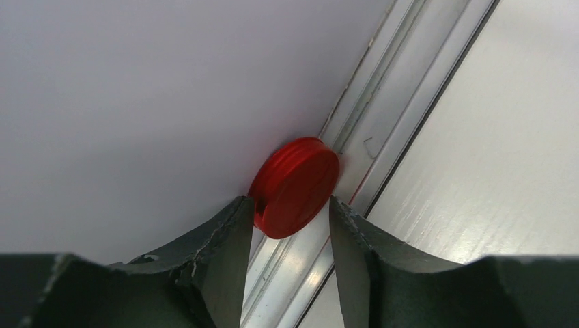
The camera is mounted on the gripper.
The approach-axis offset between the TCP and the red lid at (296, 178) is 0.8 centimetres.
